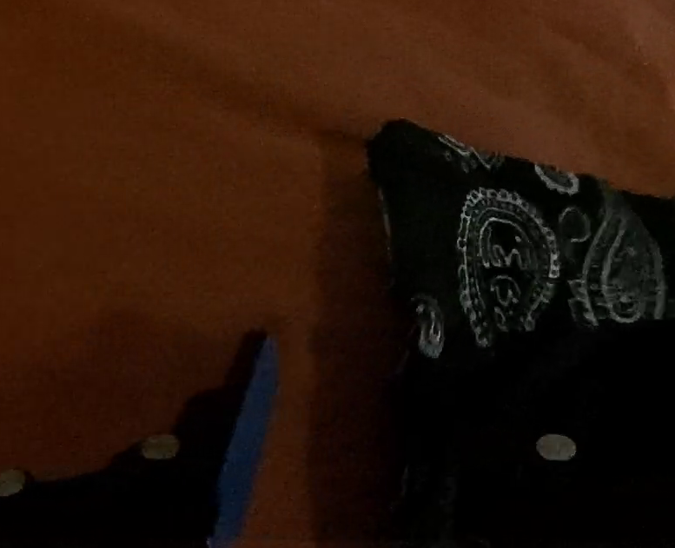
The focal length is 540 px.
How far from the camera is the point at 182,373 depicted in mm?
182

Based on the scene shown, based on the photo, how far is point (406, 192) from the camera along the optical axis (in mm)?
196

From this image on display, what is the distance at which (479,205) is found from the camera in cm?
20.4

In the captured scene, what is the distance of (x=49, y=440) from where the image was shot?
0.161 m
